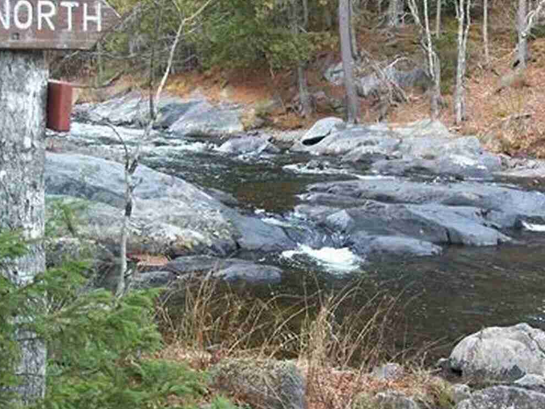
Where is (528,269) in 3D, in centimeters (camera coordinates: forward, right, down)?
(1148, 370, 94)

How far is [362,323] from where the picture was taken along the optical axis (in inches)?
351

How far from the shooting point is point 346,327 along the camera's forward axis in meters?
8.23

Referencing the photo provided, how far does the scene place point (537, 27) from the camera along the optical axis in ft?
92.3

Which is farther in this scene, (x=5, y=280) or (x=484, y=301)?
(x=484, y=301)

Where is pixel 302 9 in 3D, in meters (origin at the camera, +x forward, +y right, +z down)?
(29.58, 1.14, -7.40)

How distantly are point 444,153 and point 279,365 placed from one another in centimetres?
1661

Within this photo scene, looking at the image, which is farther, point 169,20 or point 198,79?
point 198,79

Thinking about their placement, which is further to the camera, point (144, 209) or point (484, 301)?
point (144, 209)

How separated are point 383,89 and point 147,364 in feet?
83.4

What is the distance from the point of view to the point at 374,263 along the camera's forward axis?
1164 centimetres

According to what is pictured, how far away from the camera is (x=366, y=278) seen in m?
10.7

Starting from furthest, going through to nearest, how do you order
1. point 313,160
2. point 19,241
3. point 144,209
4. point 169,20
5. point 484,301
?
point 313,160 → point 144,209 → point 484,301 → point 169,20 → point 19,241

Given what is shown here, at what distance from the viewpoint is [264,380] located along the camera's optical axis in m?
4.86

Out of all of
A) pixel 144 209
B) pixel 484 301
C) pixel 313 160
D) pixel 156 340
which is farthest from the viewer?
pixel 313 160

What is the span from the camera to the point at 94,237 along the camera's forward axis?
10.6 m

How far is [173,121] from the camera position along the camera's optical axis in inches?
1176

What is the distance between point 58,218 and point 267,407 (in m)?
1.93

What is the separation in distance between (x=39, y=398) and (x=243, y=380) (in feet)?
7.82

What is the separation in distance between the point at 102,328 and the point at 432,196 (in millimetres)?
13433

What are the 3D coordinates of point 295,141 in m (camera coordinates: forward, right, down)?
(24.89, 0.71, -2.00)

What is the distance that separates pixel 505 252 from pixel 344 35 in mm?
15185

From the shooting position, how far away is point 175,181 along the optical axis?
13.5 metres
